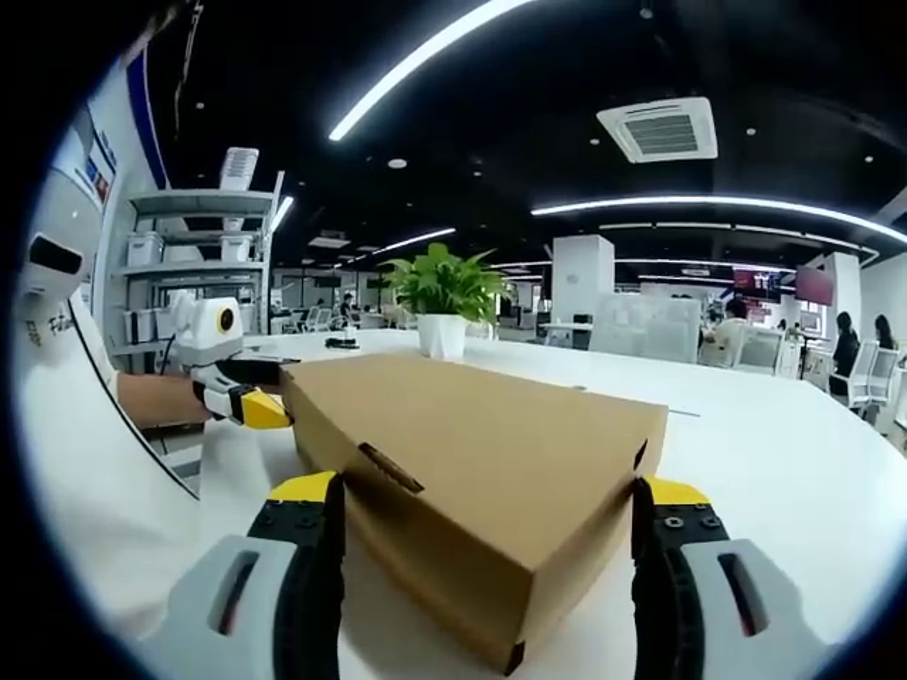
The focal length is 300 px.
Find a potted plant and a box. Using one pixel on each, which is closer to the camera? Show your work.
Potted plant: at (445, 289), depth ≈ 80.9 cm
Box: at (489, 480), depth ≈ 8.8 cm
Comparison: 8.8 < 80.9
Answer: box
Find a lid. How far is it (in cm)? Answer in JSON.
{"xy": [515, 456], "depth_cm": 10.4}
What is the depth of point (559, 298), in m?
5.570
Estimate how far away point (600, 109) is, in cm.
175.7
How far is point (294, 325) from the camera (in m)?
4.742
